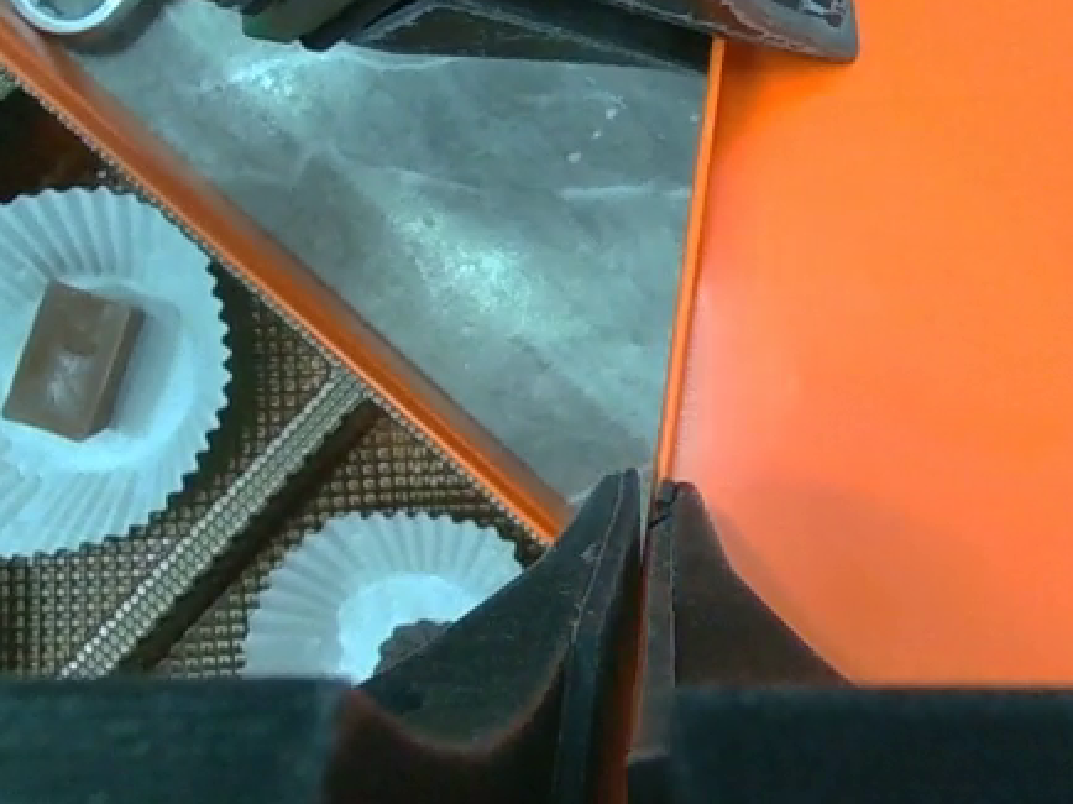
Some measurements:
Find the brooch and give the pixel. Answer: I can't see the brooch here.
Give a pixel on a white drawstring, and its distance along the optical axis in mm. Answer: There isn't a white drawstring in this view.
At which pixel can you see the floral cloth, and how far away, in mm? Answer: I don't see any floral cloth in this image.
Point to a brown square. Answer: 72,362
